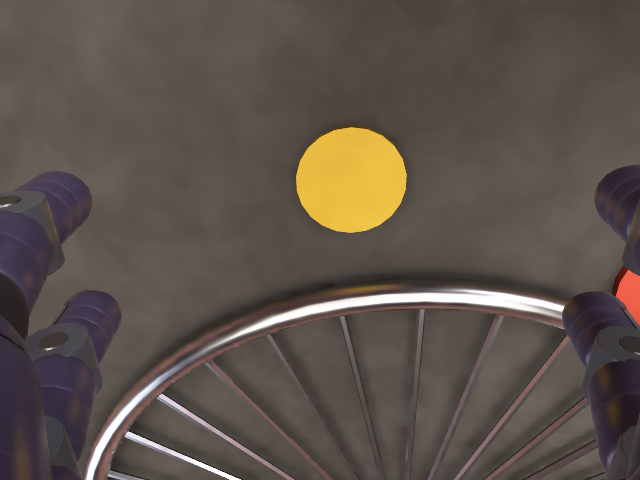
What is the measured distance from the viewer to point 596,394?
0.12m

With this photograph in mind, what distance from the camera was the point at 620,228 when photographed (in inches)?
4.85

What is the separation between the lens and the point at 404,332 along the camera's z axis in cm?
34.8

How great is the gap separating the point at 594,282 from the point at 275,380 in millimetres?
250

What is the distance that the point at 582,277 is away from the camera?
0.32 meters

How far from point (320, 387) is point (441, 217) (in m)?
0.17

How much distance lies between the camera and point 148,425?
40.1 cm

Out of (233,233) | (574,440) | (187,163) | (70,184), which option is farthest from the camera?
(574,440)

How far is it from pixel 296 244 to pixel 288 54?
0.402ft

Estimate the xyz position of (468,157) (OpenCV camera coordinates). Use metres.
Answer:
(0.093, -0.052, 0.287)

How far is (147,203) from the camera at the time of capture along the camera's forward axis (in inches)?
12.12

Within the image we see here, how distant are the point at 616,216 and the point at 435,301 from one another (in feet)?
0.62

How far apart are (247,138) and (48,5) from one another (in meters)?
0.13

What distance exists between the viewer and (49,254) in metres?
0.11

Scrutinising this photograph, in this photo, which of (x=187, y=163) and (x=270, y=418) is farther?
(x=270, y=418)

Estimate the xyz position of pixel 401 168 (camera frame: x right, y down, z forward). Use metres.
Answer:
(0.051, -0.045, 0.285)

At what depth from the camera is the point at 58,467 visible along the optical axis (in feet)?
0.33

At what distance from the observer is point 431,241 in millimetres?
314

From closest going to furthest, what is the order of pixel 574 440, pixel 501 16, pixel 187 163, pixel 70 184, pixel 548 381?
pixel 70 184 < pixel 501 16 < pixel 187 163 < pixel 548 381 < pixel 574 440

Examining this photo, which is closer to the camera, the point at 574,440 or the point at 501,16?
the point at 501,16

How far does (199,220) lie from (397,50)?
166mm

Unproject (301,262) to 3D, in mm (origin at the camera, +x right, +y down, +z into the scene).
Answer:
(-13, 16, 324)

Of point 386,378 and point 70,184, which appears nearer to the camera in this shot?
point 70,184
